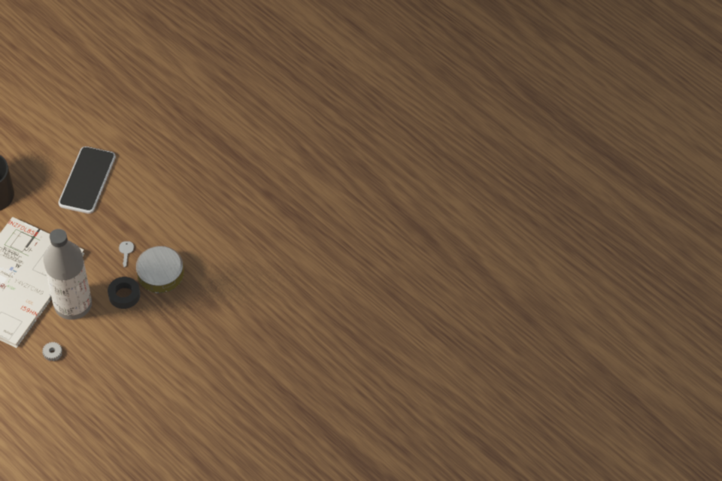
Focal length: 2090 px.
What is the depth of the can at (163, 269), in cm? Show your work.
True span ≈ 8.4 cm
Edges: (136, 269), (183, 269)
Apparent span = 183 - 136 = 47 px
Distance from the camera = focal length × true span / apparent span = 2090 × 8.4 / 47 = 373.5 cm
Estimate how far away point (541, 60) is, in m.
4.080
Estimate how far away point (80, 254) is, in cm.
364.2
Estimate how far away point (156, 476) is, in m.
3.577
